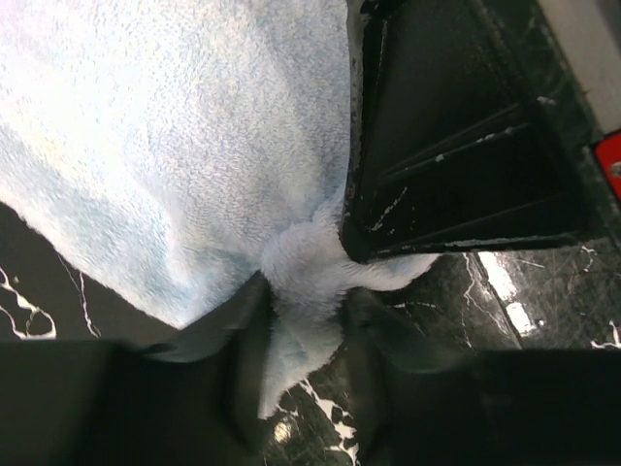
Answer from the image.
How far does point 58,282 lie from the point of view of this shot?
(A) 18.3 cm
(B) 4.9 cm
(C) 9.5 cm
(A)
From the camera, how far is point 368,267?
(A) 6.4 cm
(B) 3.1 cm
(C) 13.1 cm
(C)
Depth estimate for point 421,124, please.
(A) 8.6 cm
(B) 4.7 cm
(A)
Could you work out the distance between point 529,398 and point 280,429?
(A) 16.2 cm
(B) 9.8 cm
(A)
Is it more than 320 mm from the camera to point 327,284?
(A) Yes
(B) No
(B)
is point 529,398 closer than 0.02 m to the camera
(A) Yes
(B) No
(B)
